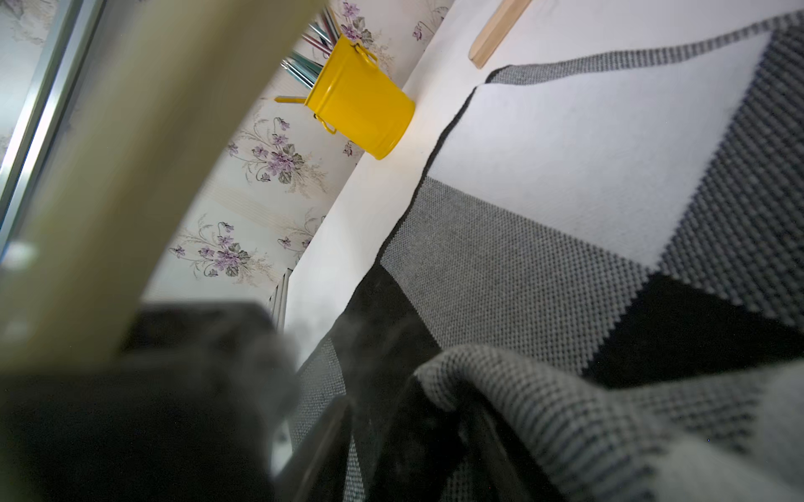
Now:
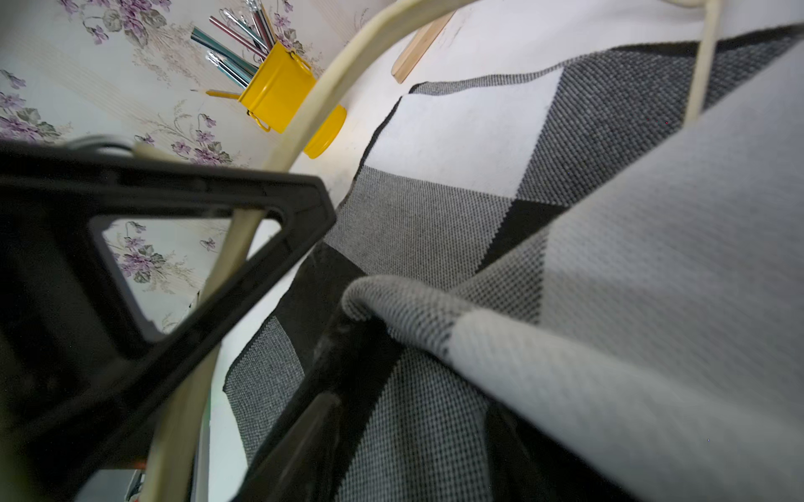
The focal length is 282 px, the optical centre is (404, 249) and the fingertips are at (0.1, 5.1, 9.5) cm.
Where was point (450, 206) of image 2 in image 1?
[537, 255]
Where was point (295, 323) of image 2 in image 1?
[344, 361]
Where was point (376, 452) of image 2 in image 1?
out of view
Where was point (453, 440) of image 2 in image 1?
out of view
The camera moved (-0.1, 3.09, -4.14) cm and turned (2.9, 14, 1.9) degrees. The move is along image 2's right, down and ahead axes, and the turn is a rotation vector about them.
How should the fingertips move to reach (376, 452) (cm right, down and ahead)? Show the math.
Same point in image 1: out of view, so can't triangulate
Estimated depth ~ 10.9 cm
Right of the camera ~ -1.1 cm
Down from the camera ~ 7.3 cm
Offset = (right, down, depth) - fingertips = (-1.1, 7.3, 10.9) - (0.1, 5.1, 9.5) = (-1.2, 2.2, 1.4) cm
Would the fingertips close on that exact spot? no
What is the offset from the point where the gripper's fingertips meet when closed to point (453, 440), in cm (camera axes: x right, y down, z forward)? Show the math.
Same point in image 1: out of view, so can't triangulate
Estimated depth ~ 9.6 cm
Right of the camera ~ 1.7 cm
Down from the camera ~ 6.0 cm
Offset = (right, down, depth) - fingertips = (1.7, 6.0, 9.6) - (0.1, 5.1, 9.5) = (1.6, 0.9, 0.1) cm
Would the fingertips close on that exact spot? yes
